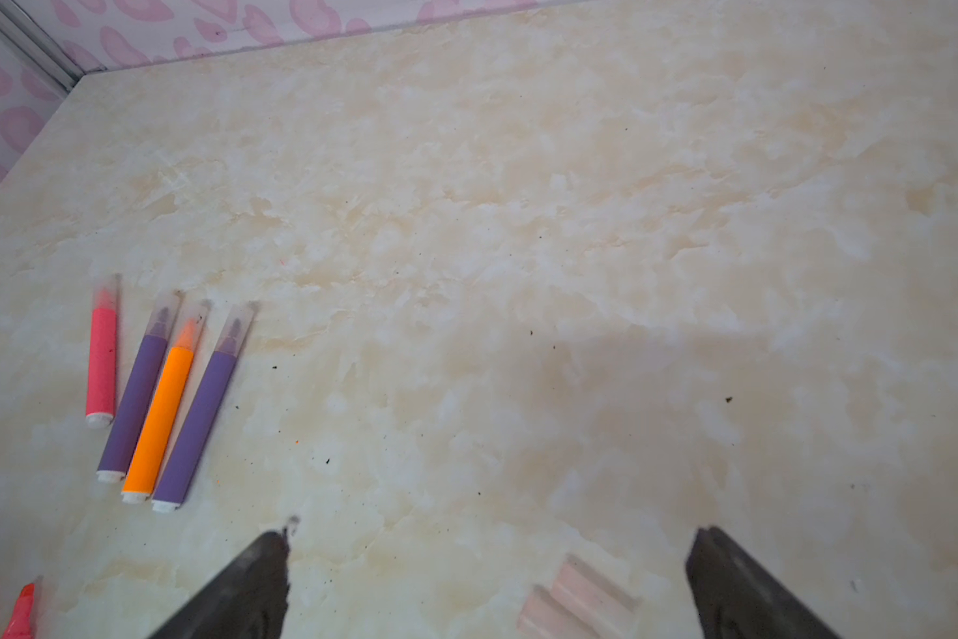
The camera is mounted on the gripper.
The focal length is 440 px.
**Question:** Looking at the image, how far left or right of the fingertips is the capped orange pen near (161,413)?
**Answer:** Left: 220mm.

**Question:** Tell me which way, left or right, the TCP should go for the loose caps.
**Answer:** Right.

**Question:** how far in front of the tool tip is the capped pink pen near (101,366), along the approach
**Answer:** 217mm.

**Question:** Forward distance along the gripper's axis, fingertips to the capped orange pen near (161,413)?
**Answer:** 177mm.

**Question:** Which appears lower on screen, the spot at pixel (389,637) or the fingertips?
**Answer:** The spot at pixel (389,637).

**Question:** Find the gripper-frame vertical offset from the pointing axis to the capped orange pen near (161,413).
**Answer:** Down: 109mm.

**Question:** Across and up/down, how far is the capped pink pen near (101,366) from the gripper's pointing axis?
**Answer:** Left: 287mm, down: 100mm.

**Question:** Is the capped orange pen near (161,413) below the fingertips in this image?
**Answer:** No.

